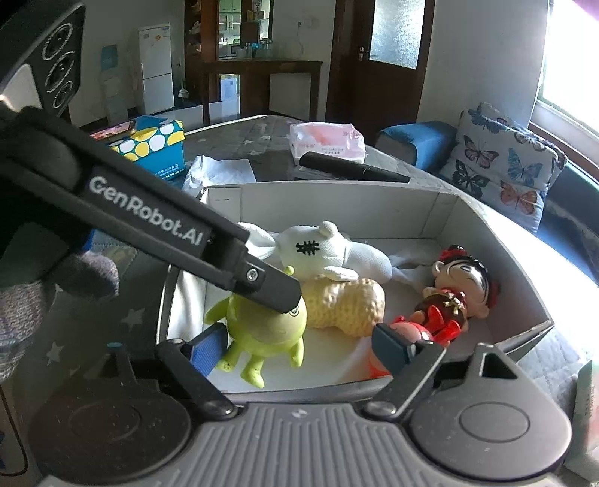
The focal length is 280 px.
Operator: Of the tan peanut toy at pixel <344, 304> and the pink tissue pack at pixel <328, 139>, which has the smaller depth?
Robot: the tan peanut toy
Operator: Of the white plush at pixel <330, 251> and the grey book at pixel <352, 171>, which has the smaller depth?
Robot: the white plush
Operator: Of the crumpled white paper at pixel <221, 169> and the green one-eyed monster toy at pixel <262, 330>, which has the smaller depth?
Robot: the green one-eyed monster toy
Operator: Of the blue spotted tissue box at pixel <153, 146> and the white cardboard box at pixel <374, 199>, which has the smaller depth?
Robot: the white cardboard box
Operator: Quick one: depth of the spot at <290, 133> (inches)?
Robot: around 17.9 in
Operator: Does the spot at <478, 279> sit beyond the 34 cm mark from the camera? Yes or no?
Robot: no
